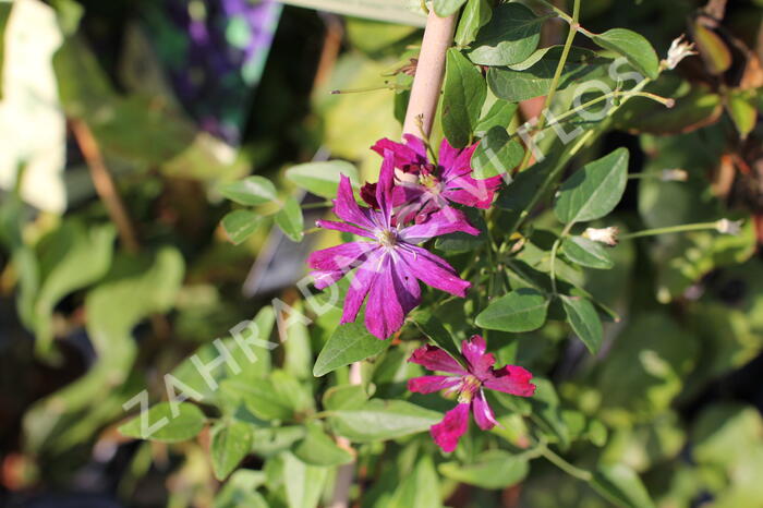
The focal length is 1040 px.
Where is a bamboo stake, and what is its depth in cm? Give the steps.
Location: (428, 74)
Edge pixels: (415, 134), (441, 17)
Span in pixels = sqrt((441 - 415)^2 + (134 - 17)^2) = 120 px
Real span ≈ 3.4 cm
Distance = focal length * real span / span in pixels = 1040 * 3.4 / 120 = 29.5 cm
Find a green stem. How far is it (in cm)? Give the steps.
Location: (671, 230)
Edge pixels: (620, 237), (717, 224)
Span in pixels = sqrt((717 - 620)^2 + (237 - 224)^2) = 98 px
Real span ≈ 3.2 cm
Distance = focal length * real span / span in pixels = 1040 * 3.2 / 98 = 34.0 cm
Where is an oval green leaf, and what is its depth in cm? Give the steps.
Location: (461, 98)
Edge pixels: (460, 52), (460, 147)
Span in pixels = 147 - 52 = 95 px
Real span ≈ 2.6 cm
Distance = focal length * real span / span in pixels = 1040 * 2.6 / 95 = 28.5 cm
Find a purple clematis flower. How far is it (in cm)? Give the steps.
Location: (384, 258)
Edge pixels: (342, 176), (410, 311)
Span in pixels = sqrt((410 - 342)^2 + (311 - 176)^2) = 151 px
Real span ≈ 4.2 cm
Distance = focal length * real span / span in pixels = 1040 * 4.2 / 151 = 28.9 cm
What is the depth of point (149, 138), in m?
0.608
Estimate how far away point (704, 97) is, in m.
0.397
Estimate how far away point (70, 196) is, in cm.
61.1
